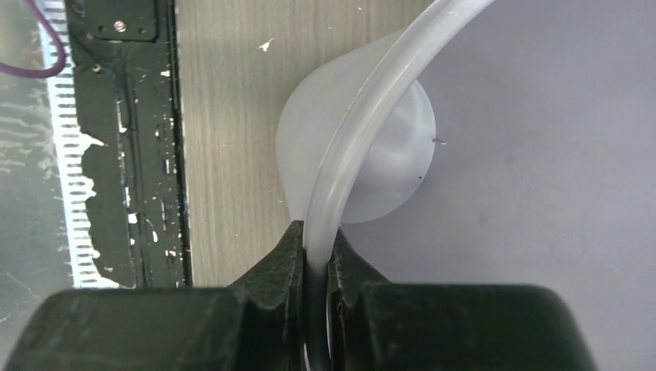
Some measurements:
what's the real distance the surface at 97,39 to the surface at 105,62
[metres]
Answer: 0.024 meters.
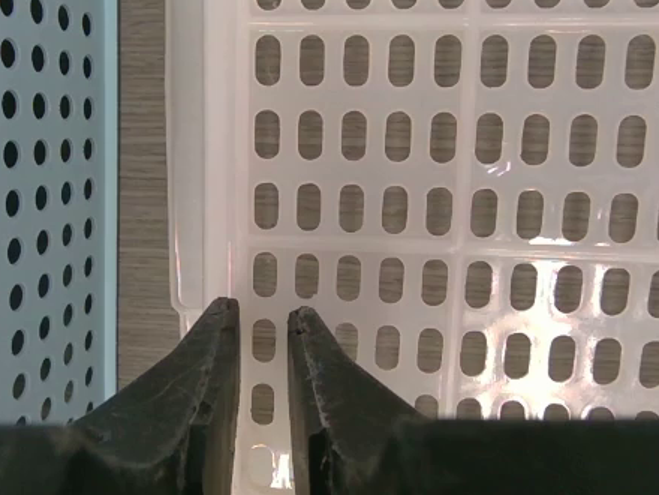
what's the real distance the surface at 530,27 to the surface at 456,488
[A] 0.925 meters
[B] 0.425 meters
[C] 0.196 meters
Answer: [C]
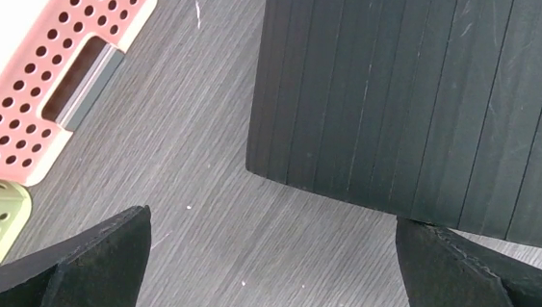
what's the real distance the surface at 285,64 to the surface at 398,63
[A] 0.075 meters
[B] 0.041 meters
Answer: [B]
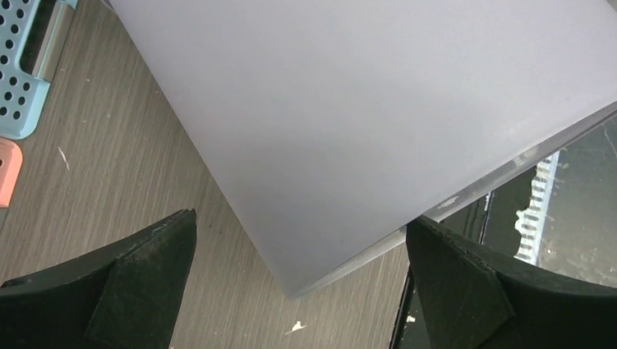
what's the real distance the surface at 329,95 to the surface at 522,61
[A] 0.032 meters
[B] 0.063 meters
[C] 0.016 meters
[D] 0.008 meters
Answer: [B]
